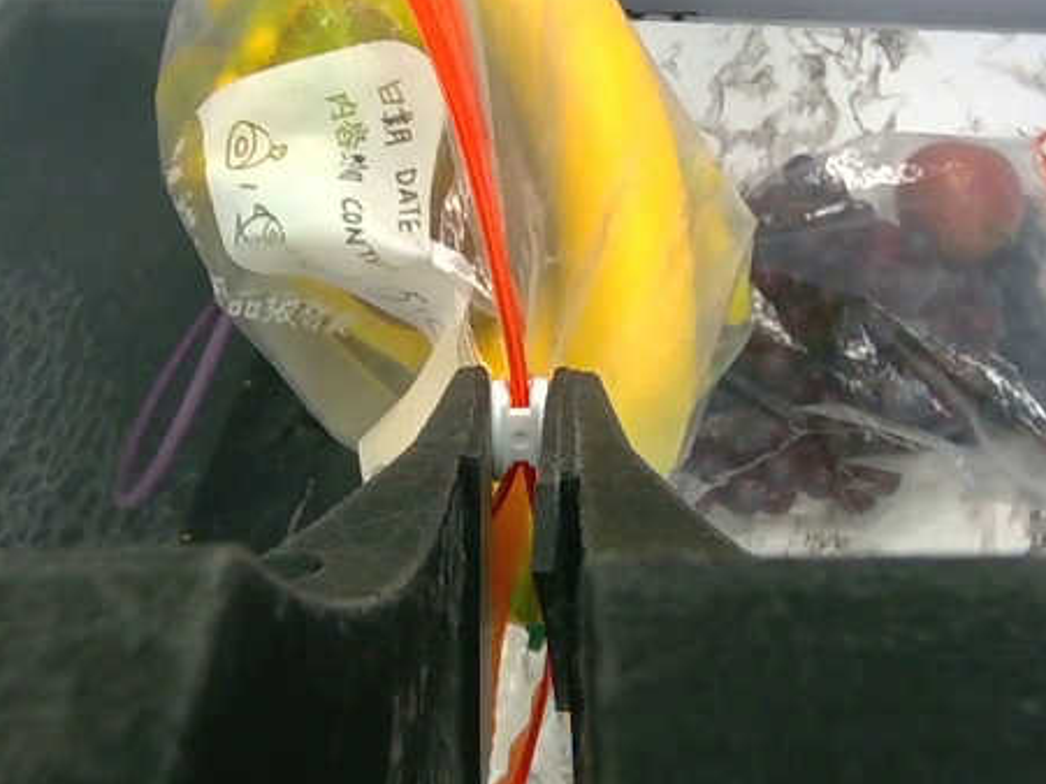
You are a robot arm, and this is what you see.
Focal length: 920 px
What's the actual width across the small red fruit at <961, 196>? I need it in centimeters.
Just about 5.7 cm.
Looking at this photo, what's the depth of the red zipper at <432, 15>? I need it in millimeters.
That's 140 mm.
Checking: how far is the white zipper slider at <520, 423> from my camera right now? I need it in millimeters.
Approximately 132 mm.
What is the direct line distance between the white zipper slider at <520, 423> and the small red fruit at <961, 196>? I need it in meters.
Somewhere around 0.348 m.
